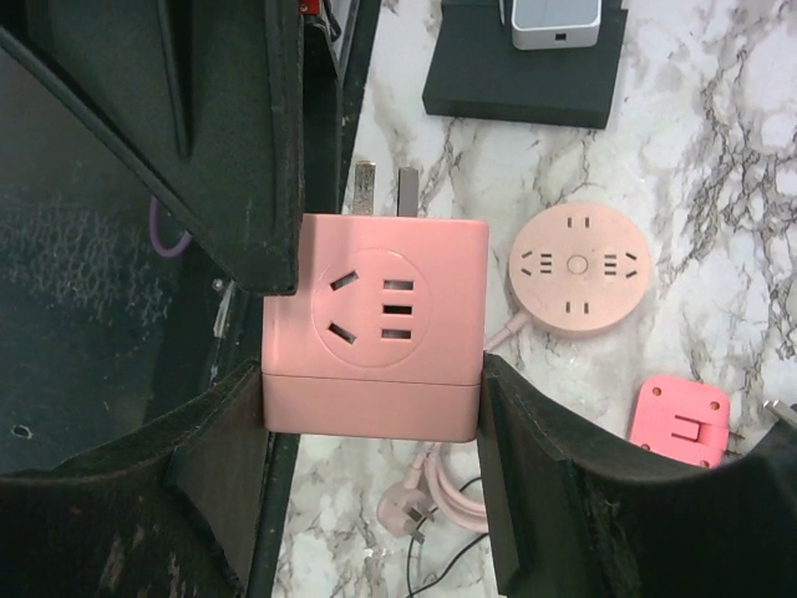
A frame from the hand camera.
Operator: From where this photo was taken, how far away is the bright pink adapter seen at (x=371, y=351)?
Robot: 5.0 in.
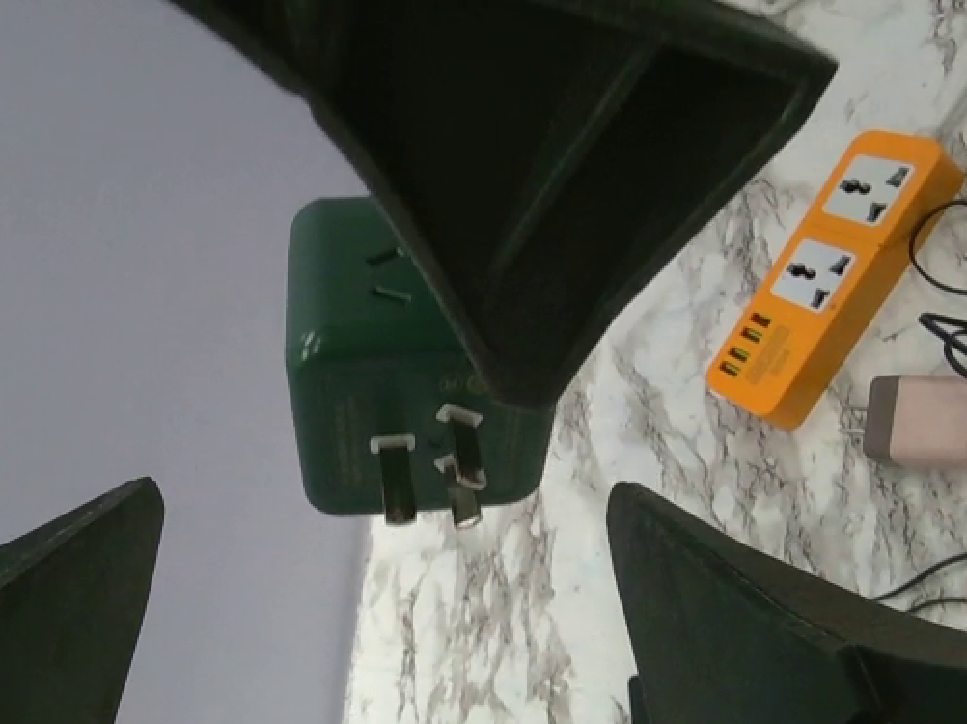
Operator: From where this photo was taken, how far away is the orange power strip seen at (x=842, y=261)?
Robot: 15.3 in.
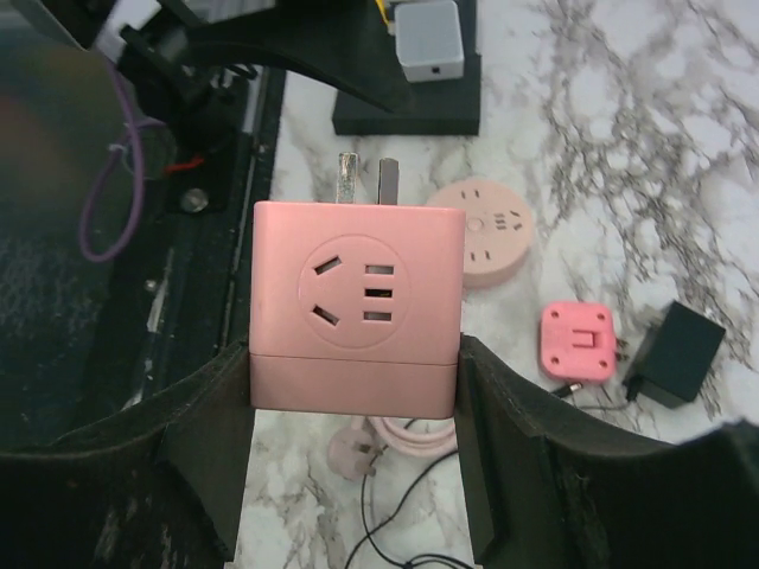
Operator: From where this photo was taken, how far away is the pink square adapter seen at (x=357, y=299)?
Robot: 5.0 in.
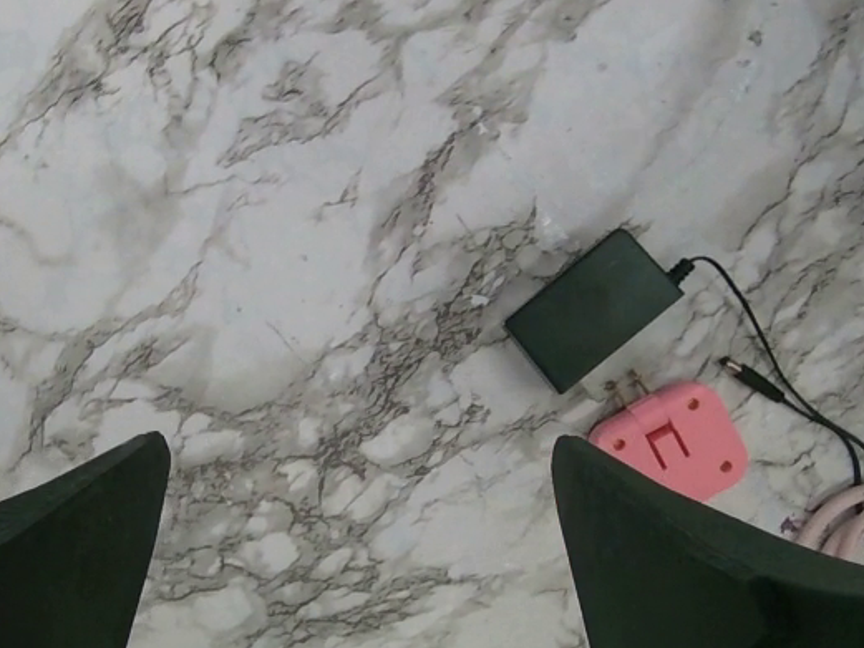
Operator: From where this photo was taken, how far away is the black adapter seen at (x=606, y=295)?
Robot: 11.8 in.
